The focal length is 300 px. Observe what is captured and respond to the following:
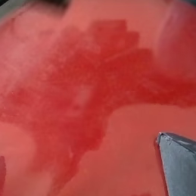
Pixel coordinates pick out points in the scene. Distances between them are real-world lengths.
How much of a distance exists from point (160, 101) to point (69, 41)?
55 millimetres

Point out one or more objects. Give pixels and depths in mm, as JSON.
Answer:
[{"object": "ping-pong paddle", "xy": [98, 112], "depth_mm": 146}]

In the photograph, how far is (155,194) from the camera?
12.8cm

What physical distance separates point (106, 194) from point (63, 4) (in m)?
0.10

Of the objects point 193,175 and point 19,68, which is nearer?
point 193,175

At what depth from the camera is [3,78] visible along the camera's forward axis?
0.14 m

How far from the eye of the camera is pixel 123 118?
14.6 cm

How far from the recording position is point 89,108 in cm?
14.6

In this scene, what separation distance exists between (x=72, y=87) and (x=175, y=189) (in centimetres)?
6.8

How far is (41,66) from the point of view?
15.2 centimetres

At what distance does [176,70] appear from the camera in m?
0.16

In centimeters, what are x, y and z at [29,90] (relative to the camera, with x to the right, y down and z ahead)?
(-3.4, -0.4, 14.6)

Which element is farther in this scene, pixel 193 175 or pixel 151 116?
pixel 151 116

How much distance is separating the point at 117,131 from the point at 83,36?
54mm

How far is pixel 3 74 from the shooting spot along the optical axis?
0.15 meters

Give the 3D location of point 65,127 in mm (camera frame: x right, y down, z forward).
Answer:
(-15, 14, 141)

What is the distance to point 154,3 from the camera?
17.5 cm
